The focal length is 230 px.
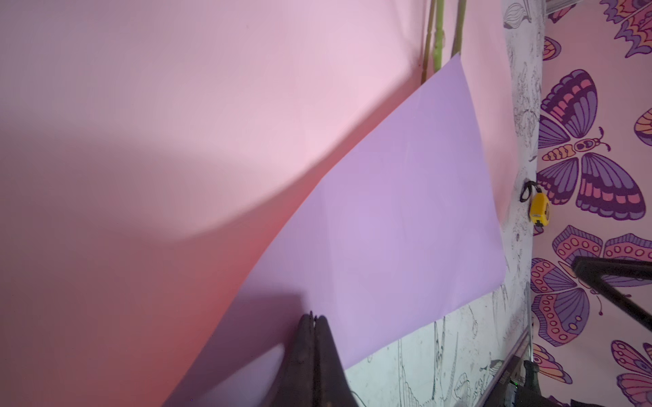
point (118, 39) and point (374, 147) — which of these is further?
point (374, 147)

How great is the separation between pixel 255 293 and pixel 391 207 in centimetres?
8.3

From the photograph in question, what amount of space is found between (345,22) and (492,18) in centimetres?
28.8

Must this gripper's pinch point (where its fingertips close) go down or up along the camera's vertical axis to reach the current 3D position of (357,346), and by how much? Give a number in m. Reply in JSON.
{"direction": "down", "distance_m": 0.031}

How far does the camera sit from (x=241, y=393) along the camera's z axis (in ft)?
0.296

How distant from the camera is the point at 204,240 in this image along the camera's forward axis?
0.081 m

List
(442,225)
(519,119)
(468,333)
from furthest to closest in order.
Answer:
(519,119), (468,333), (442,225)

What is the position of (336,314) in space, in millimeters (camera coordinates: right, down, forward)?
(12, 57, 120)

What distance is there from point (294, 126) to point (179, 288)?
0.071 m

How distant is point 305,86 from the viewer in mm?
100

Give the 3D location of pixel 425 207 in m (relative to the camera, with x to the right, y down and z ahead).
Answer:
(0.076, 0.006, 0.155)

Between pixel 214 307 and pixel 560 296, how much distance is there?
0.781 meters

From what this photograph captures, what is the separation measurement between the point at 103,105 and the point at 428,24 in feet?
0.659

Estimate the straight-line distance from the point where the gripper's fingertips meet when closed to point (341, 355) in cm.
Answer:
4.7

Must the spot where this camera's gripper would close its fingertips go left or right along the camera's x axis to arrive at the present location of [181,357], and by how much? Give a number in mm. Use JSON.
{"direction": "left", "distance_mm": 44}

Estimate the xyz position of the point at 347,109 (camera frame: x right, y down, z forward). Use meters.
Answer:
(0.017, -0.042, 0.115)

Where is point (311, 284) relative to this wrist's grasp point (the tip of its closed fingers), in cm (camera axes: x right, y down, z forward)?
(0.0, -1.3, 1.4)

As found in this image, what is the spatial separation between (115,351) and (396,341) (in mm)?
163

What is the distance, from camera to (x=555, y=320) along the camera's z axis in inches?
21.17

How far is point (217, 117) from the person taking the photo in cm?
8.0

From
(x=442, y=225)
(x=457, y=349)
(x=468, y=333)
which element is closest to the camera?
(x=442, y=225)

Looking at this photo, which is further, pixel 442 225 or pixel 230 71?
pixel 442 225

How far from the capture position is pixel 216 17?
0.255 ft

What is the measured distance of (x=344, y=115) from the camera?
0.114 meters

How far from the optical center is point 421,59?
0.524 ft

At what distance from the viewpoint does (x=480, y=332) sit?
0.970 ft

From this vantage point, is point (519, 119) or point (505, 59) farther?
point (519, 119)
